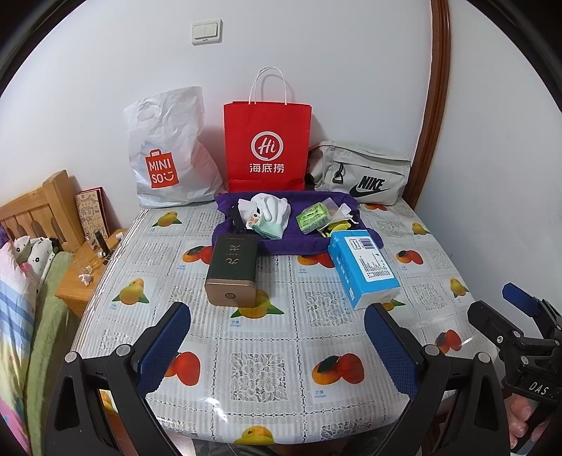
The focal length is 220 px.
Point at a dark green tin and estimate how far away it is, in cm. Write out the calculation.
Location: (232, 268)
Opposite edges: (208, 269), (256, 270)
Apparent span = √((256 − 208)² + (270 − 269)²) = 48 px
Real span ≈ 7.8 cm
Distance from the camera = focal length × real span / apparent span = 220 × 7.8 / 48 = 35.8 cm
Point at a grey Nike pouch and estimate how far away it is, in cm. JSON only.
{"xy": [365, 172], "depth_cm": 58.5}
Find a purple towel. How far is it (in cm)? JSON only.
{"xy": [291, 242], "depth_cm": 43.7}
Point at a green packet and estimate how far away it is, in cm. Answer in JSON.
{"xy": [312, 219], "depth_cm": 48.5}
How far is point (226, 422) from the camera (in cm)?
20.7
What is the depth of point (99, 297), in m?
0.320
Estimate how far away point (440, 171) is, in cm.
61.3
